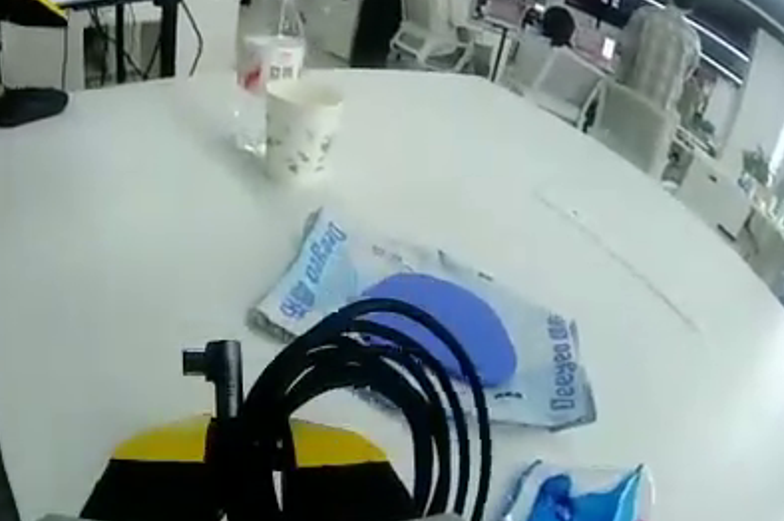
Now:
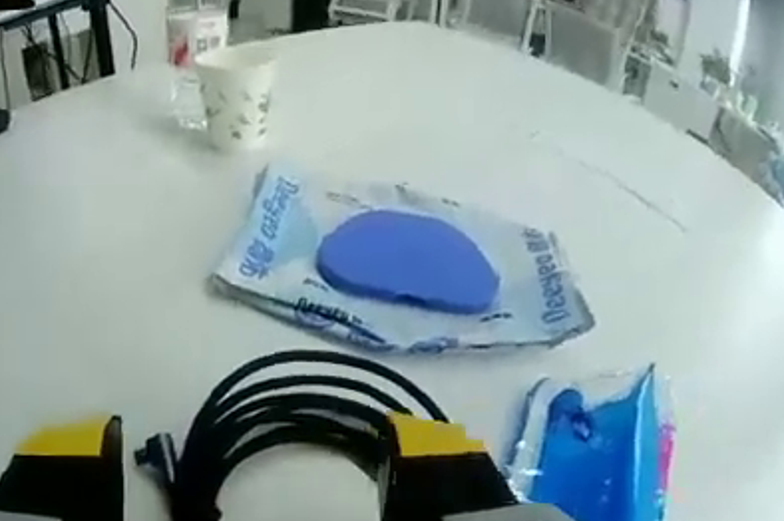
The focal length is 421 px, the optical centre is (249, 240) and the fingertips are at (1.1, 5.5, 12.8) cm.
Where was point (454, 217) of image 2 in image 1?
[486, 291]
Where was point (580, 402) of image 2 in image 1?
[567, 488]
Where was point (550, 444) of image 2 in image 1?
out of view
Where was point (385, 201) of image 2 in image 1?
[425, 265]
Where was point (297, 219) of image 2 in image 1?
[341, 267]
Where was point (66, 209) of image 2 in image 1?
[115, 210]
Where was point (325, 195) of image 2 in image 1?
[370, 248]
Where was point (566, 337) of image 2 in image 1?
[568, 425]
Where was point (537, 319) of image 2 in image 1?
[545, 404]
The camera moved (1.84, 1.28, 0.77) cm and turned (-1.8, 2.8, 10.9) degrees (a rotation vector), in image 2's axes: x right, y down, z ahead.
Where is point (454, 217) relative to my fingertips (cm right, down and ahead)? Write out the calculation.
Same point in image 1: (486, 291)
Lens distortion: too large to triangulate
Estimated depth ~ 26.5 cm
Right of the camera ~ 14.1 cm
Down from the camera ~ -1.5 cm
Offset = (right, down, depth) - fingertips = (14.1, -1.5, 26.5) - (1.1, 5.5, 12.8) = (13.0, -7.0, 13.7) cm
Between the fingers? no
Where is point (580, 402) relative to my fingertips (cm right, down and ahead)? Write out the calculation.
Same point in image 1: (567, 488)
Lens distortion: too large to triangulate
Estimated depth ~ 15.0 cm
Right of the camera ~ 16.5 cm
Down from the camera ~ 8.1 cm
Offset = (right, down, depth) - fingertips = (16.5, 8.1, 15.0) - (1.1, 5.5, 12.8) = (15.4, 2.6, 2.2) cm
Between the fingers? no
